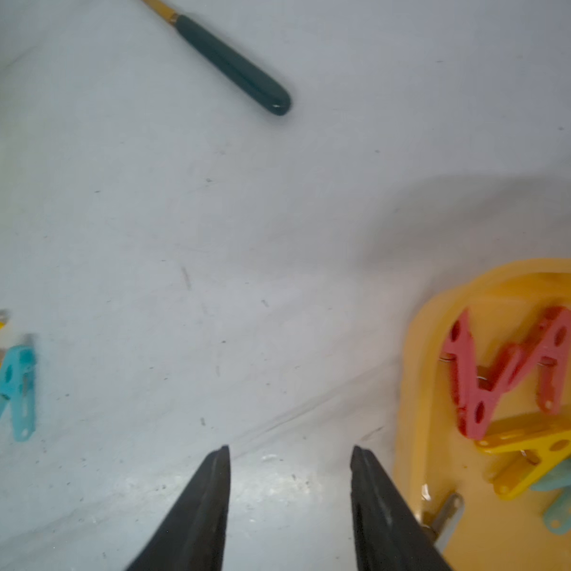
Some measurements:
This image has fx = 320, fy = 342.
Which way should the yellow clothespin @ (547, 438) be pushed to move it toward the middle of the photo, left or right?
Left
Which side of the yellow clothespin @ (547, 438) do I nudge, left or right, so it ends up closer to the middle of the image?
Right
